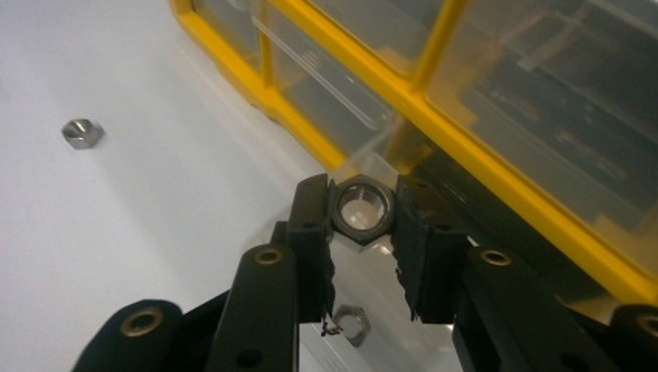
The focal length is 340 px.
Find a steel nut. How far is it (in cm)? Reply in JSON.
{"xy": [83, 134], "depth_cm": 25.6}
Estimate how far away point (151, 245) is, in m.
0.231
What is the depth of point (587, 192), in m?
0.122
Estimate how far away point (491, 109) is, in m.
0.134
